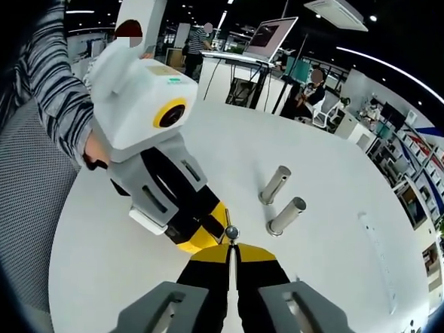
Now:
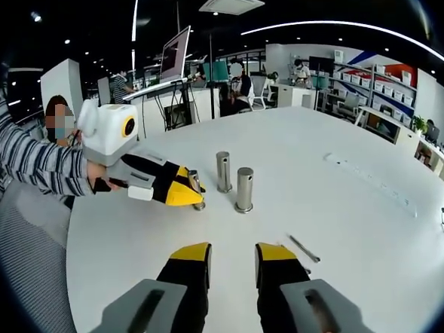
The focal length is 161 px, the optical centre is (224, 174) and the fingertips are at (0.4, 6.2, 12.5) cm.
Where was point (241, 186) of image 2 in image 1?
[287, 212]
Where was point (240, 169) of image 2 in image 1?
[295, 199]
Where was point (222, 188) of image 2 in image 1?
[264, 198]
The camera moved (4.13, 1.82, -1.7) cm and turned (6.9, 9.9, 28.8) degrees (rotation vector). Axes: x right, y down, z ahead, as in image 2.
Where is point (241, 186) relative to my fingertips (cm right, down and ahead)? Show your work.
Same point in image 1: (287, 212)
Lens distortion: too large to triangulate
Depth ≈ 20.0 cm
Right of the camera = (x - centre x) × depth / focal length = (241 - 224) × 20.0 / 161 = 2.1 cm
Down from the camera = (y - centre y) × depth / focal length = (186 - 174) × 20.0 / 161 = 1.5 cm
Offset = (right, down, depth) - fingertips = (2.1, 1.5, 20.0) - (0.4, 6.2, 12.5) = (1.7, -4.7, 7.5) cm
Between the fingers? no
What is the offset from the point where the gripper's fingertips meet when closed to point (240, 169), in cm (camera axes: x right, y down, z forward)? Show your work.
Same point in image 1: (295, 199)
Lens distortion: too large to triangulate
Depth ≈ 19.8 cm
Right of the camera = (x - centre x) × depth / focal length = (240 - 224) × 19.8 / 161 = 2.0 cm
Down from the camera = (y - centre y) × depth / focal length = (169 - 174) × 19.8 / 161 = -0.6 cm
Offset = (right, down, depth) - fingertips = (2.0, -0.6, 19.8) - (0.4, 6.2, 12.5) = (1.6, -6.8, 7.3) cm
Between the fingers? no
